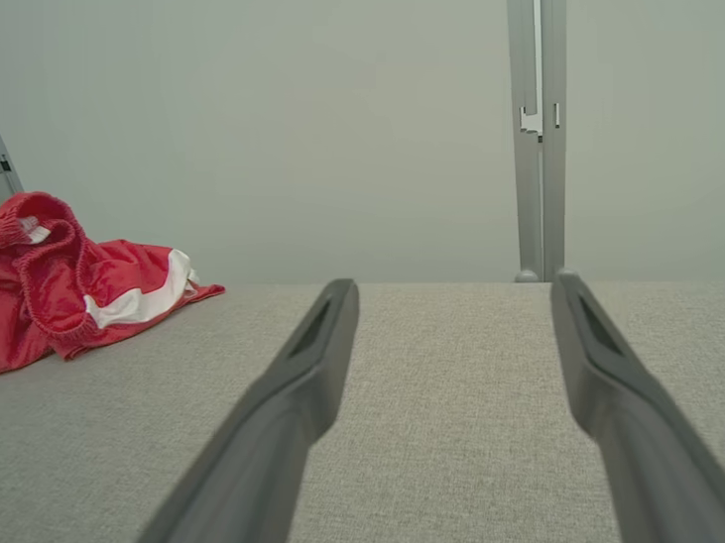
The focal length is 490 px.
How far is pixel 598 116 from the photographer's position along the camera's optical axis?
2.125ft

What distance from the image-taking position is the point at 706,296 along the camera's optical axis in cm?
39.9

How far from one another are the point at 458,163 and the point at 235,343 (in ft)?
1.472

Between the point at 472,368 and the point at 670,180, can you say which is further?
the point at 670,180

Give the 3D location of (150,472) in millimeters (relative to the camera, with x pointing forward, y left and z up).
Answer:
(333, 132, -127)

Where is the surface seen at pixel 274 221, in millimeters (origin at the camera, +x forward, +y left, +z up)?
(896, 153, 89)

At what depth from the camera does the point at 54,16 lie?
2.828 ft

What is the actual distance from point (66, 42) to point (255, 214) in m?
0.424

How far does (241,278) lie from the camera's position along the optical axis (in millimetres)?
976

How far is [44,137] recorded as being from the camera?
3.213 feet

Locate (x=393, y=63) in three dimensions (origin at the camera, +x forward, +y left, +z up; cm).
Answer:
(70.9, -4.6, 30.7)

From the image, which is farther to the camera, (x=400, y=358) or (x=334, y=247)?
(x=334, y=247)

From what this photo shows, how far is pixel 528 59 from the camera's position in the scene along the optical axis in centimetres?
64.6

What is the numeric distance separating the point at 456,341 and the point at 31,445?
0.320 m

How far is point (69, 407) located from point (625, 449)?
0.445 meters

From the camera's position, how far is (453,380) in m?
0.349

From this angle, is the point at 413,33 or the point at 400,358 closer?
the point at 400,358

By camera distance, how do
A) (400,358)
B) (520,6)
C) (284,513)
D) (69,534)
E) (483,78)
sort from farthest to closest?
(483,78) > (520,6) > (400,358) > (69,534) > (284,513)

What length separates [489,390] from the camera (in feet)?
1.088

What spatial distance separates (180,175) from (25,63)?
0.334m

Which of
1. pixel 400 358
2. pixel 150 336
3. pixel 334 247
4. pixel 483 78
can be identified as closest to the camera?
pixel 400 358

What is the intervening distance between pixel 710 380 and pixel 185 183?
33.89 inches

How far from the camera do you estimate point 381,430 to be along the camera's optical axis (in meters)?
0.320
